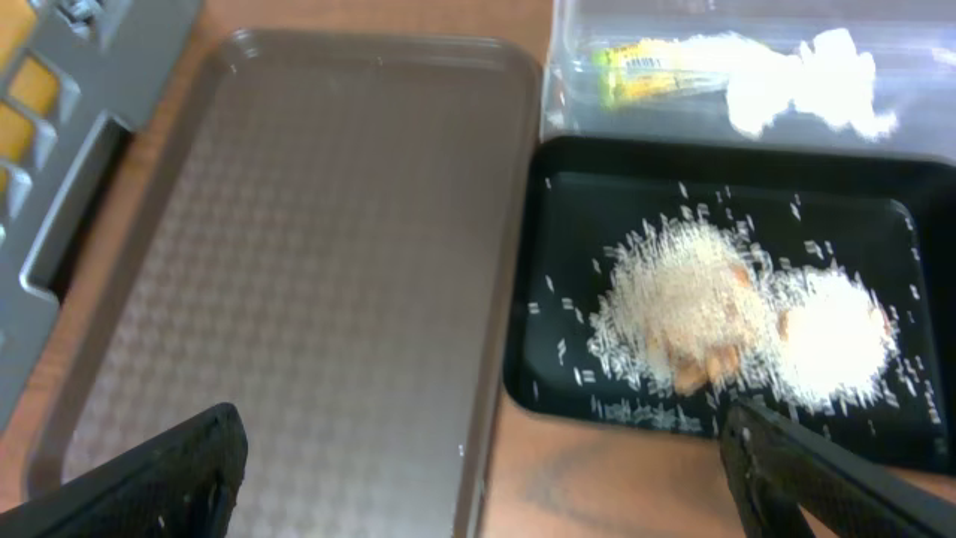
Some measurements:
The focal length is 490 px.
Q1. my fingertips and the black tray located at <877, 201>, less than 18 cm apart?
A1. no

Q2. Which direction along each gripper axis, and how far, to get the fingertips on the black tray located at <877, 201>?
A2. right 27.5 cm, then down 2.4 cm, then forward 24.7 cm

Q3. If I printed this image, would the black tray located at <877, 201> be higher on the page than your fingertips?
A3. yes

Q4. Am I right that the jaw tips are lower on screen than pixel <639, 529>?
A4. no

